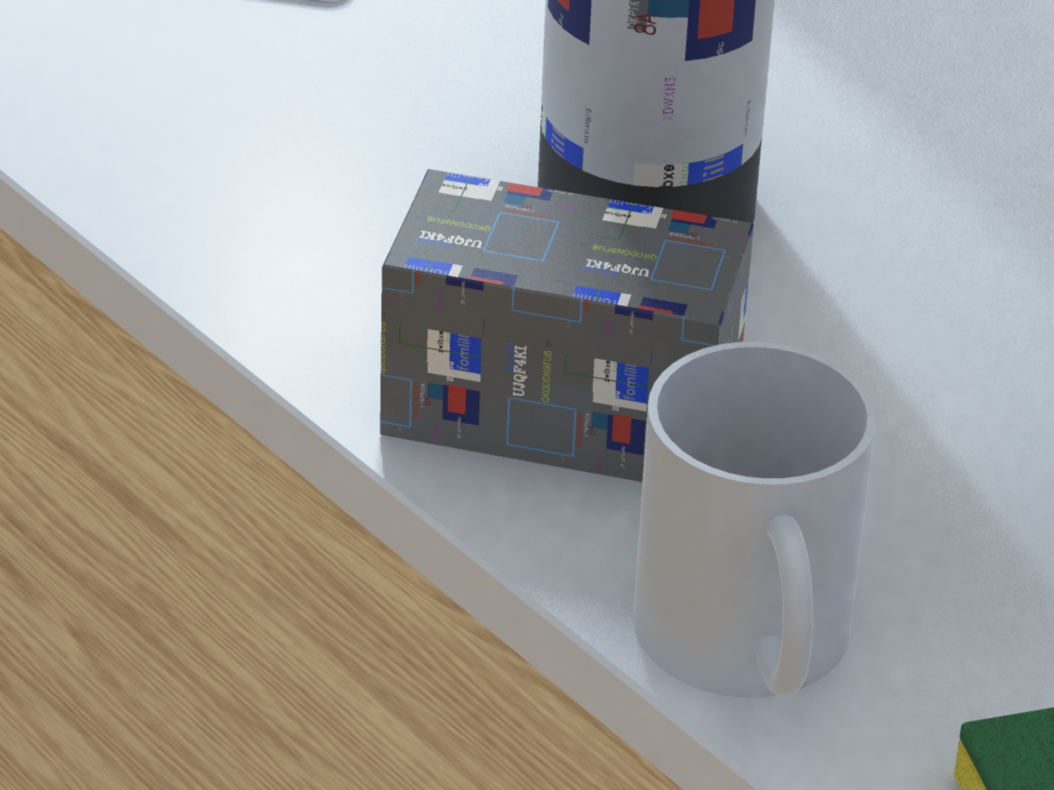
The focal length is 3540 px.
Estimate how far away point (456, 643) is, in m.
2.241
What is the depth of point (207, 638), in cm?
223.7
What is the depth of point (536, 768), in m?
2.156
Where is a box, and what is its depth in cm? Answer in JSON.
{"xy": [547, 318], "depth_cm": 125.0}
